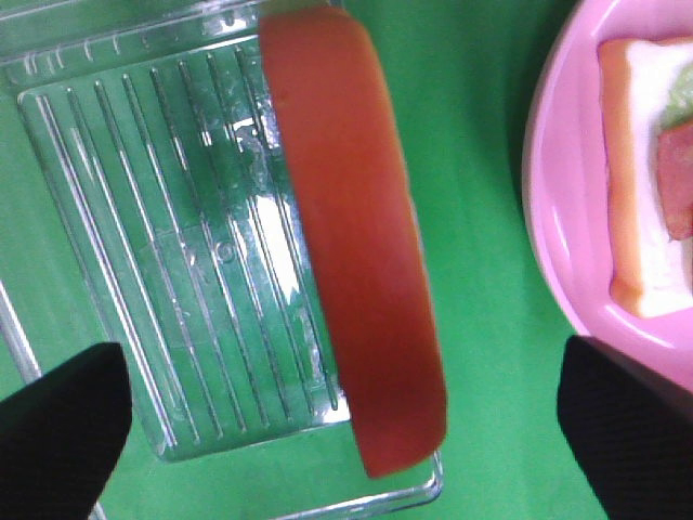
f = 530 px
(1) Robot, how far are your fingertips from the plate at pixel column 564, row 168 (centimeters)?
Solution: Around 14.0 cm, I'd say.
